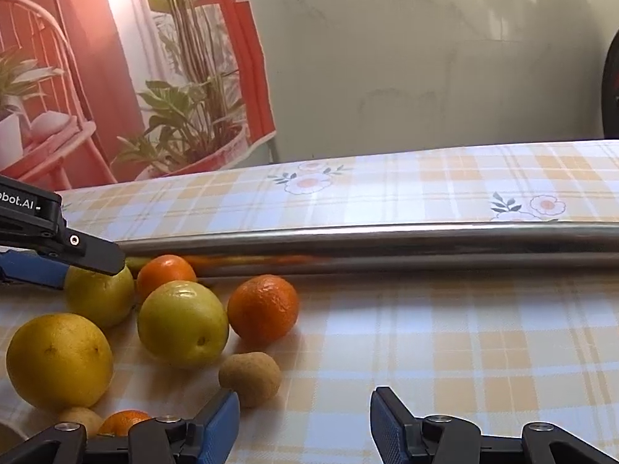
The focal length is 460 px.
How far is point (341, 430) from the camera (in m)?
0.20
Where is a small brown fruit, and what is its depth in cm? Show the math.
Location: (250, 378)
Edges: (229, 356), (273, 397)
Span in pixels = √((273 − 229)² + (397 − 356)²) = 60 px
True span ≈ 2.8 cm
Distance from the camera = focal length × true span / span in pixels = 460 × 2.8 / 60 = 21.5 cm
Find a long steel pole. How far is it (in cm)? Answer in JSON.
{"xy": [419, 244], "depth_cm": 25.0}
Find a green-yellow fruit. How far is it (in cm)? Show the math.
Location: (182, 323)
Edges: (183, 281), (183, 368)
Span in pixels = 368 − 281 = 87 px
True span ≈ 4.3 cm
Distance from the camera = focal length × true span / span in pixels = 460 × 4.3 / 87 = 22.7 cm
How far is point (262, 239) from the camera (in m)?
0.27
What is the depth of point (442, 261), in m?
0.25
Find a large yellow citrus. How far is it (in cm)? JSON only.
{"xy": [59, 362], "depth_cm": 20.0}
